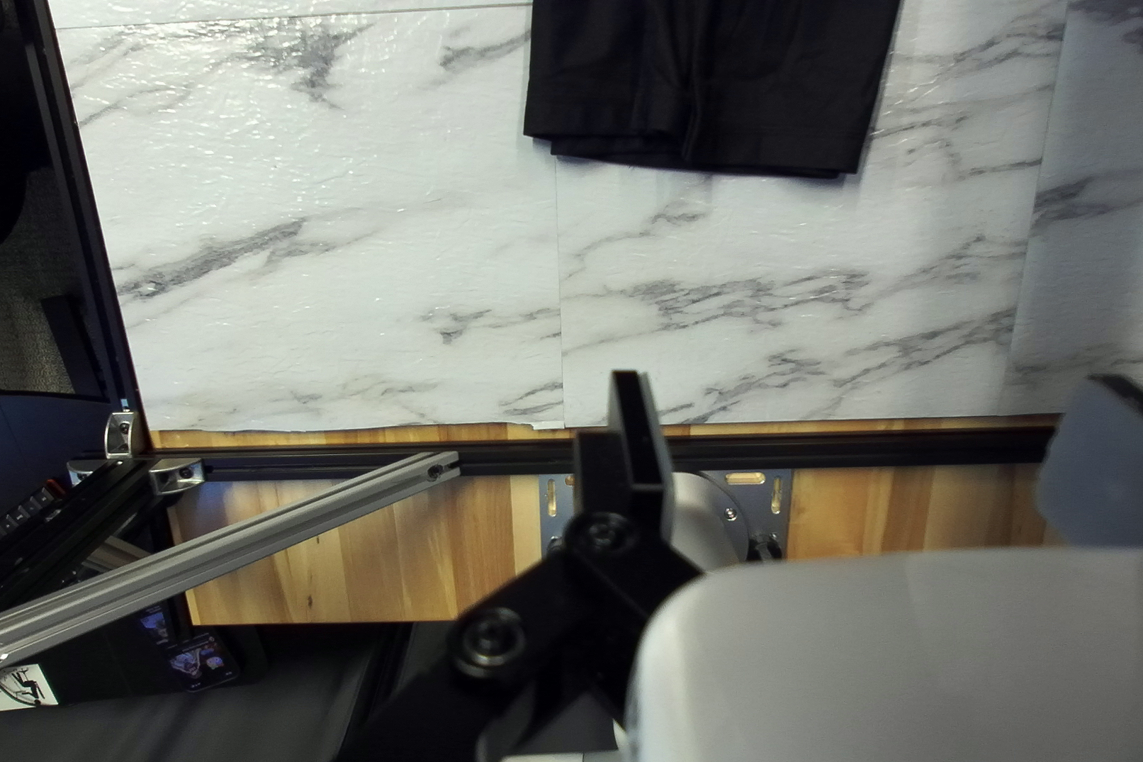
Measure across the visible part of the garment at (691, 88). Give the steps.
True size ≈ 20.8 cm
Edge pixels: (528, 88), (877, 88)
Size in pixels = 877 - 528 = 349 px
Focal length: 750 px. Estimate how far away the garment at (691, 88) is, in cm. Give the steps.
Distance from the camera = focal length × true size / size in pixels = 750 × 20.8 / 349 = 44.7 cm
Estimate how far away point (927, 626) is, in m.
0.07
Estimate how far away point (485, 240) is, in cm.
49.7
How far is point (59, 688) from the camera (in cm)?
102.7
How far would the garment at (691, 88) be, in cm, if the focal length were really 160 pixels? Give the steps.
Distance from the camera = focal length × true size / size in pixels = 160 × 20.8 / 349 = 9.5 cm
